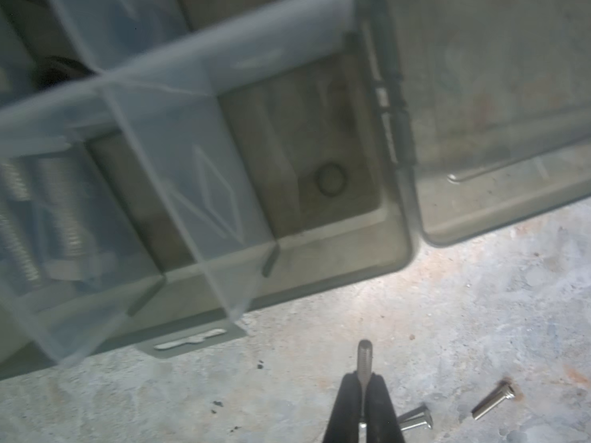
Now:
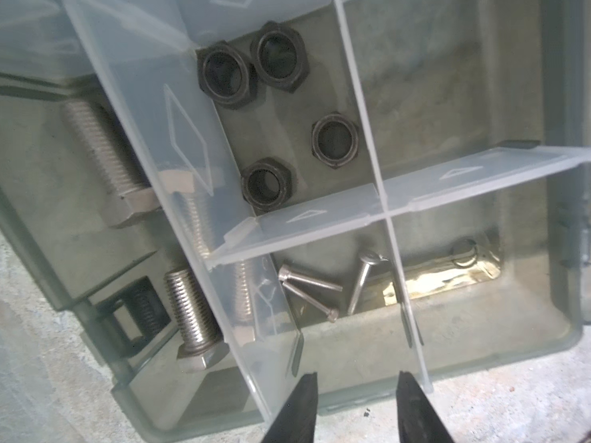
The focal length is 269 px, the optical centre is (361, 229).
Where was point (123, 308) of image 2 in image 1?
out of view
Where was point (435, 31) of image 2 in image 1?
out of view
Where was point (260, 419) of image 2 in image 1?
[72, 356]
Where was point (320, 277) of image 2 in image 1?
hidden
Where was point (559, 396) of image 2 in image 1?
[464, 344]
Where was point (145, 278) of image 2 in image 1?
out of view
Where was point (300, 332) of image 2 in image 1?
[164, 274]
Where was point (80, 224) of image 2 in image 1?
out of view
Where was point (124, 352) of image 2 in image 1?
out of view
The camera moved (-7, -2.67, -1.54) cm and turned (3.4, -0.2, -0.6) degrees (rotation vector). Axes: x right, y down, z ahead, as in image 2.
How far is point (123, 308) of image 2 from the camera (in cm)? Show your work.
In image 1: out of view, so can't triangulate
Depth ≈ 11.8 cm
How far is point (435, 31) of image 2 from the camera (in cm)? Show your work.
In image 1: out of view, so can't triangulate
Depth ≈ 11.5 cm
